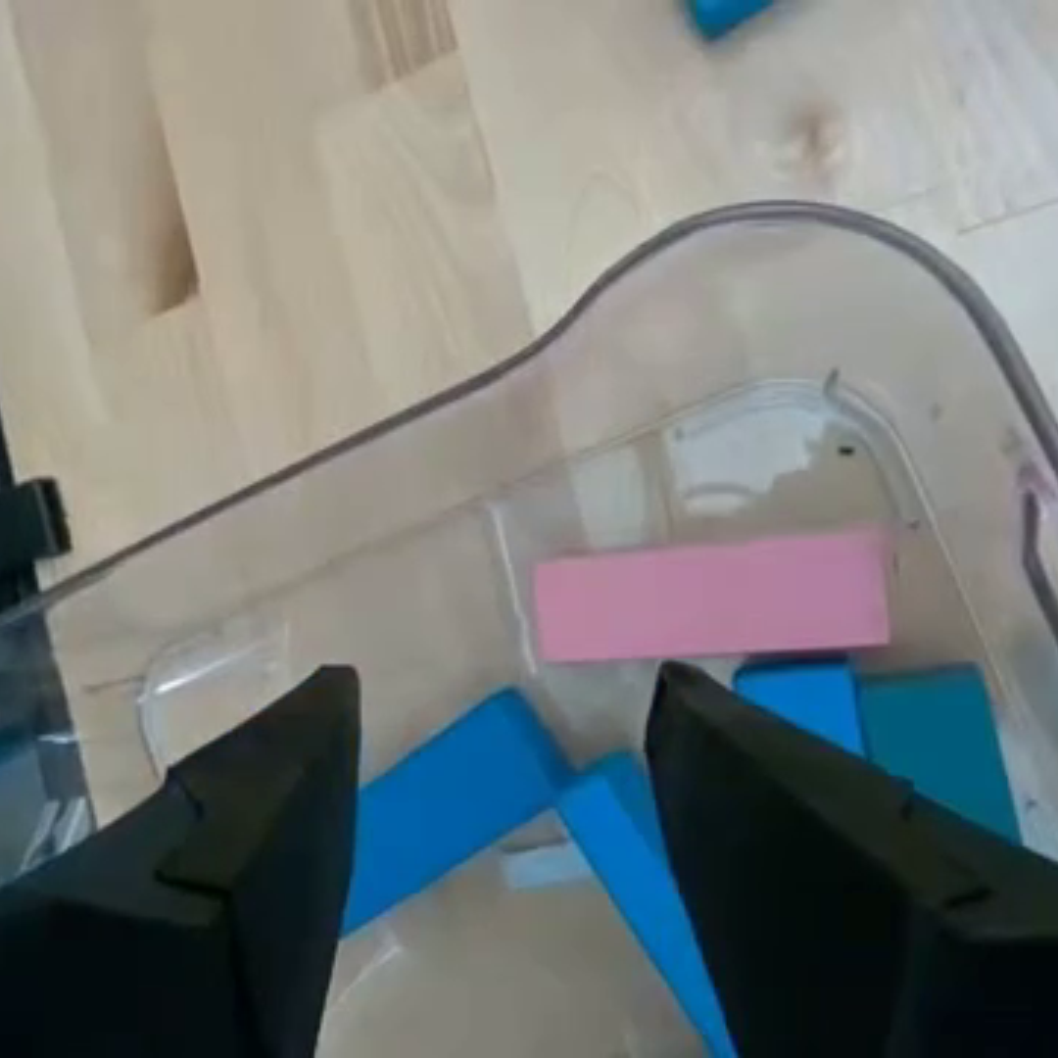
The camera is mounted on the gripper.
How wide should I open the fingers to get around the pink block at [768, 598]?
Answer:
Probably around 2.3 cm.
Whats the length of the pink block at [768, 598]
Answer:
It's about 7.5 cm long.
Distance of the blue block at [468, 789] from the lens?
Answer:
23.7 cm or so.
